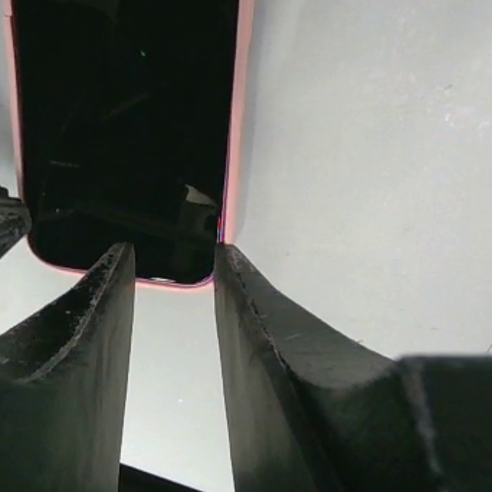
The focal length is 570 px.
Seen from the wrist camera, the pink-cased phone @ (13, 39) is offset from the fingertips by 0.05 meters to the left.
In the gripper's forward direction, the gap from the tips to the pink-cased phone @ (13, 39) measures 0.07 meters.
